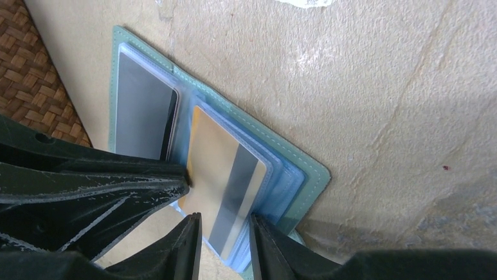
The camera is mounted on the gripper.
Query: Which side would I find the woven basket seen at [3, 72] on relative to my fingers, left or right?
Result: left
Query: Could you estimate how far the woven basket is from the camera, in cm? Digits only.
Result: 23.2
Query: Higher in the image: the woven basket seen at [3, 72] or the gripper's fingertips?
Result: the woven basket seen at [3, 72]
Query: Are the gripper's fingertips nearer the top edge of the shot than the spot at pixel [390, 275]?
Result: yes
